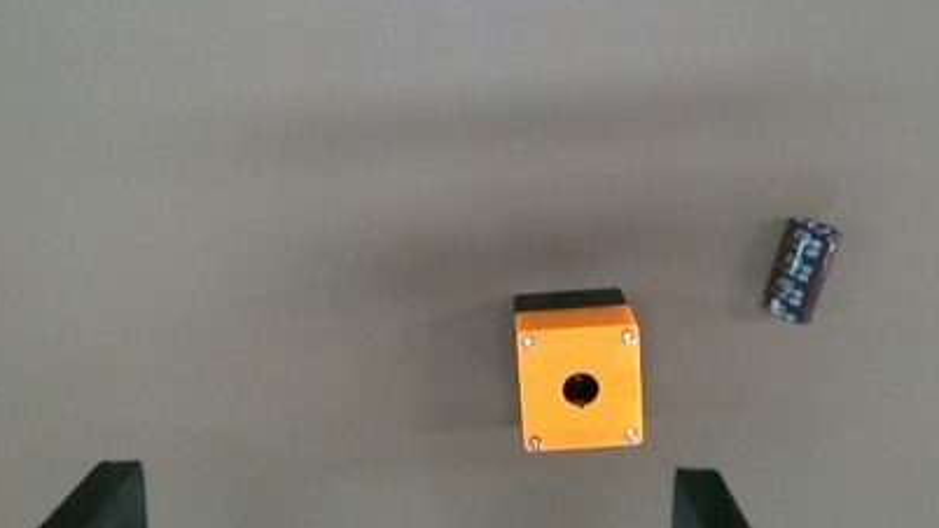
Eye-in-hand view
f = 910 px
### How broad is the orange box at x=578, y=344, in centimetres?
7.0cm.

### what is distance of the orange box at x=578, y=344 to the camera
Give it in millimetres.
532mm.

